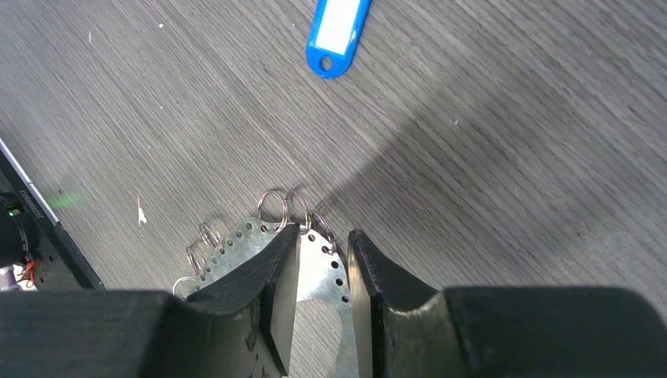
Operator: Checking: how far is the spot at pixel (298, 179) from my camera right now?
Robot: Roughly 17.2 cm from the viewpoint.
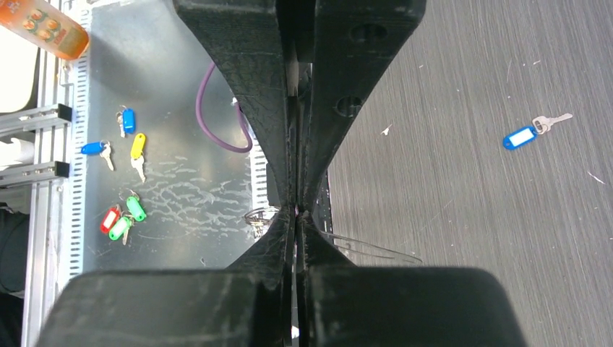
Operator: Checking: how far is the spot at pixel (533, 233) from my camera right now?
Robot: Roughly 43.6 cm from the viewpoint.
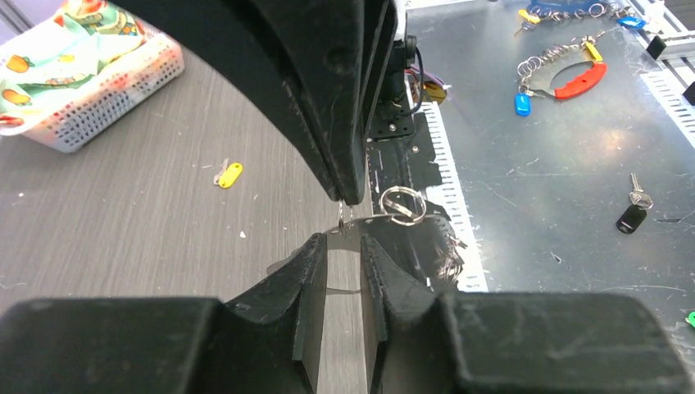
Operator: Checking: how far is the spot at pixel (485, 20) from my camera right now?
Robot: Roughly 70.6 cm from the viewpoint.
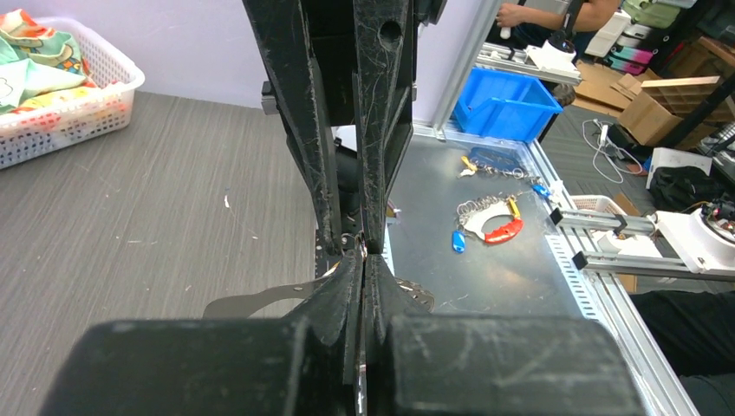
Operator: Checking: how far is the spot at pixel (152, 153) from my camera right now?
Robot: Roughly 66.6 cm from the viewpoint.
